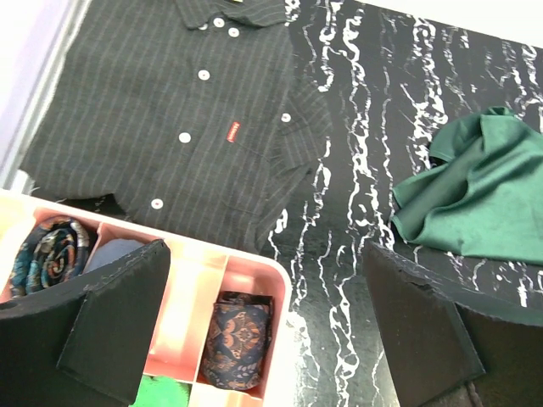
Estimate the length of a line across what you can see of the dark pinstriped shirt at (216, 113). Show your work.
Physical size ≈ 31.5 cm
Opposite edges: (64, 63), (324, 149)
Size in pixels = √((324 - 64)² + (149 - 63)²) = 274 px
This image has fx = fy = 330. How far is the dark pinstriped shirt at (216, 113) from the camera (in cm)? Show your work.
Distance = focal length × physical size / size in pixels = 330 × 31.5 / 274 = 37.9 cm
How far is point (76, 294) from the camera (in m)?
0.083
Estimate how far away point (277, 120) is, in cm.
40.3
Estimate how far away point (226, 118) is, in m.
0.401
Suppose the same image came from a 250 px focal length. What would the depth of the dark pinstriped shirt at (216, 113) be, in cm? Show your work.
Distance = focal length × physical size / size in pixels = 250 × 31.5 / 274 = 28.7 cm
